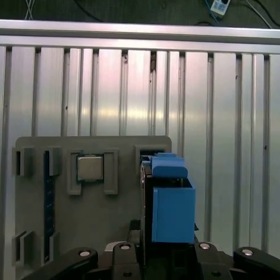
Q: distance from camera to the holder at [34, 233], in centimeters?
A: 30.7 centimeters.
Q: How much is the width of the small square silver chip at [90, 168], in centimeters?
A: 3.2 centimeters.
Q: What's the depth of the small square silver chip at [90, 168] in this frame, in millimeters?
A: 303 millimeters.
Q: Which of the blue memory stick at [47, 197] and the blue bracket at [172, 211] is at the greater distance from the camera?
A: The blue memory stick.
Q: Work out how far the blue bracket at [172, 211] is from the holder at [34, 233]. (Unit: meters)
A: 0.265 meters.
